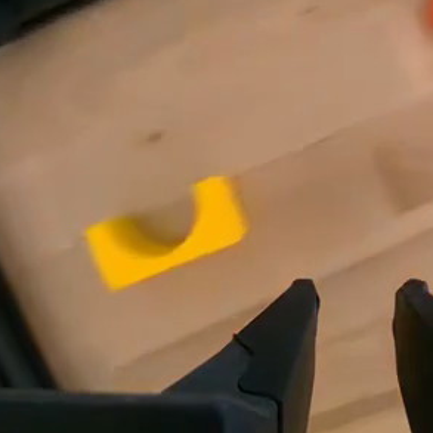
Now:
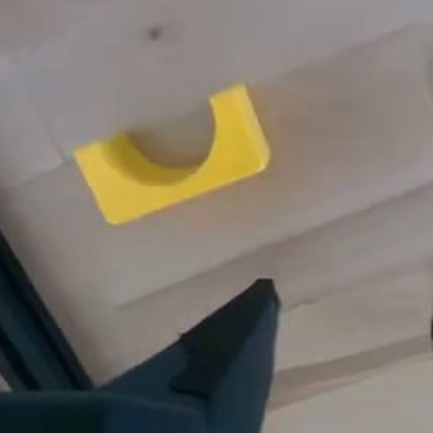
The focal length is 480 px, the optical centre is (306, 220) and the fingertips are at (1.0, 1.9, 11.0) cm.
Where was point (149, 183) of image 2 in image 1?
[145, 256]
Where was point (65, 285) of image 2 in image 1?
[71, 353]
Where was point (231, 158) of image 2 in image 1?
[211, 232]
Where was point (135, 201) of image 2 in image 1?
[133, 269]
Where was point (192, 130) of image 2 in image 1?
[179, 214]
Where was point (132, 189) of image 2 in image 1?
[130, 260]
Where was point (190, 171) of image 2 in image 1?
[179, 243]
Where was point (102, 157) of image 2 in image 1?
[107, 233]
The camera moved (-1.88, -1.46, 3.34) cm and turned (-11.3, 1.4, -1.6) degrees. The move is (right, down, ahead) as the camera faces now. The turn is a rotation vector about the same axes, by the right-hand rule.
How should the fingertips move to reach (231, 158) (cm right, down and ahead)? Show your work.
Same point in image 1: (211, 232)
Lens distortion: small
Without the rotation = (211, 232) rotated by (11.3, -1.4, 1.6) degrees = (198, 133)
Disparity in x = 198 - 231 = -33 px
Pixels from centre = 198 - 306 = -108 px
Depth = (focal length · move right - pixels from centre · move ahead) / disparity = (480 · (-1.88) - (-108) · 3.34) / (-33) = (-902.4 - (-360.72)) / (-33) = -541.68 / (-33) = 16.4 cm
Right of the camera = (x - centre x) · depth / focal length = (231 - 306) · 16.4 / 480 = -2.6 cm
Down from the camera = (y - centre y) · depth / focal length = (158 - 220) · 16.4 / 480 = -2.1 cm
Offset = (right, down, depth) - fingertips = (-2.6, -2.1, 16.4) - (1.0, 1.9, 11.0) = (-3.6, -4.0, 5.4) cm
Is that point where the fingertips would close? no
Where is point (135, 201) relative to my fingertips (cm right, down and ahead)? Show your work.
Same point in image 1: (133, 269)
Lens distortion: small
Without the rotation = (133, 269) rotated by (11.3, -1.4, 1.6) degrees = (120, 169)
Disparity in y = 169 - 201 = -32 px
Pixels from centre = 169 - 220 = -51 px
Depth = (focal length · move down - pixels from centre · move ahead) / disparity = (480 · (-1.46) - (-51) · 3.34) / (-32) = (-700.8 - (-170.34)) / (-32) = -530.46 / (-32) = 16.6 cm
Right of the camera = (x - centre x) · depth / focal length = (135 - 306) · 16.6 / 480 = -5.9 cm
Down from the camera = (y - centre y) · depth / focal length = (201 - 220) · 16.6 / 480 = -0.7 cm
Offset = (right, down, depth) - fingertips = (-5.9, -0.7, 16.6) - (1.0, 1.9, 11.0) = (-6.9, -2.6, 5.6) cm
Is that point where the fingertips would close? no
